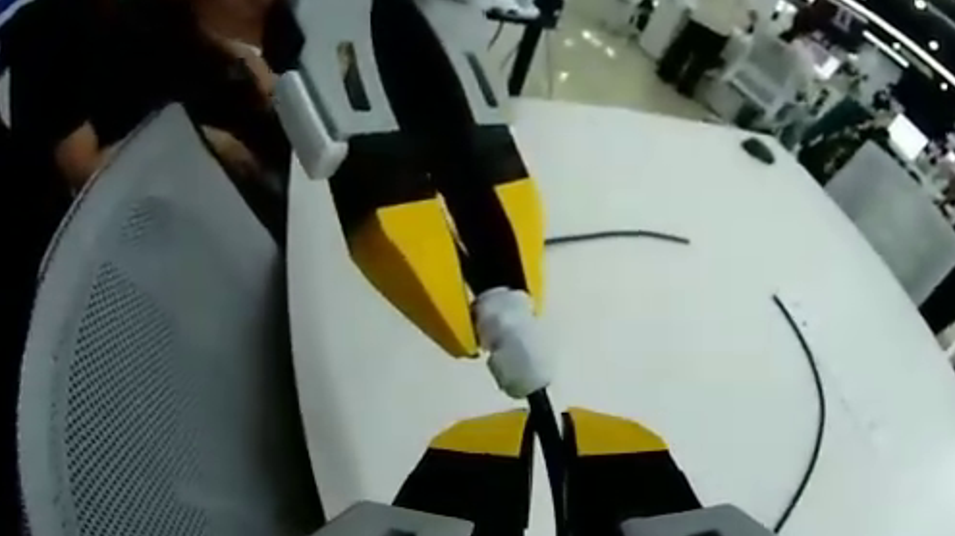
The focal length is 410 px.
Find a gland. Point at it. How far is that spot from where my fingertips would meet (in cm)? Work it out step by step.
Where the fingertips would meet: pixel (545, 401), depth ≈ 12.5 cm
Gland: pixel (510, 338), depth ≈ 11.1 cm
Ahead = object depth - fingertip depth = 11.1 - 12.5 = -1.4 cm
Right of the fingertips ≈ -1.0 cm
Down from the fingertips ≈ -2.7 cm
Total distance = sqrt(ahead^2 + right^2 + down^2) = sqrt((-1.4)^2 + (-1.0)^2 + (-2.7)^2) = 3.2 cm
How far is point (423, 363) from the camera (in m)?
0.291
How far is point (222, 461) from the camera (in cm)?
16.5
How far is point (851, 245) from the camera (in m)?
0.754
